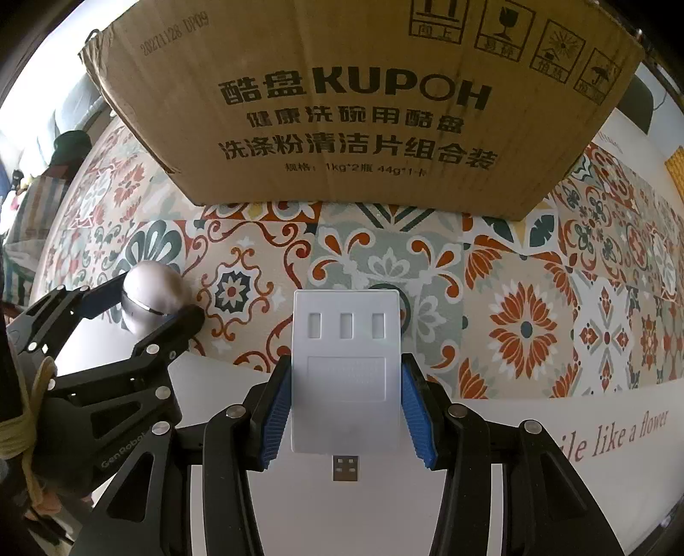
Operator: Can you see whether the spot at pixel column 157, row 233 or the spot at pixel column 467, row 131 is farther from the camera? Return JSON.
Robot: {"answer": "spot at pixel column 157, row 233"}
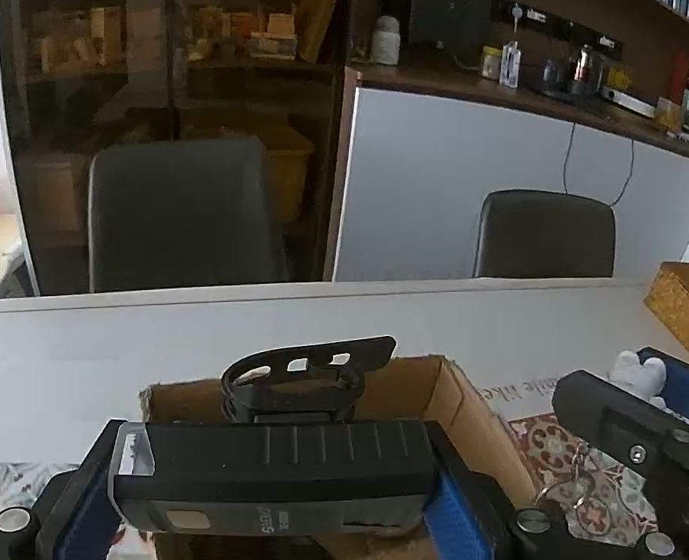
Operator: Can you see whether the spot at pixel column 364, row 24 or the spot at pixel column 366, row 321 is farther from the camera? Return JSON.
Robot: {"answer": "spot at pixel column 364, row 24"}
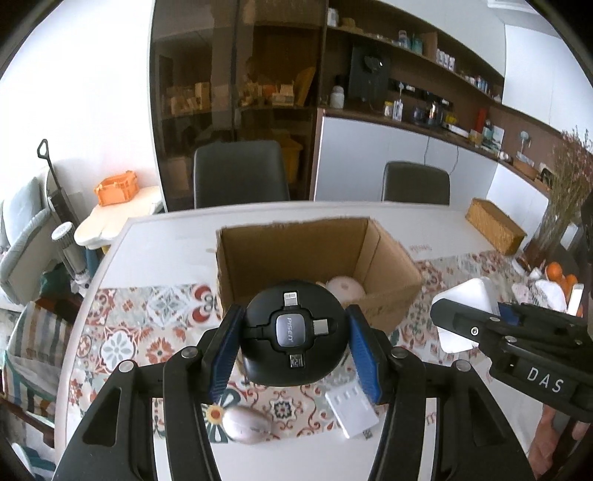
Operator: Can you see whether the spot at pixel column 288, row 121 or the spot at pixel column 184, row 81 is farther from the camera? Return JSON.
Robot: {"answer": "spot at pixel column 288, row 121"}
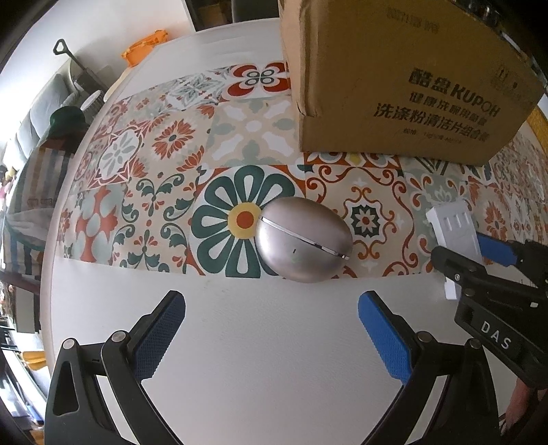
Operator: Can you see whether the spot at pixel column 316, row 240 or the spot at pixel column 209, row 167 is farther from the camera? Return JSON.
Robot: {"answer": "spot at pixel column 209, row 167"}
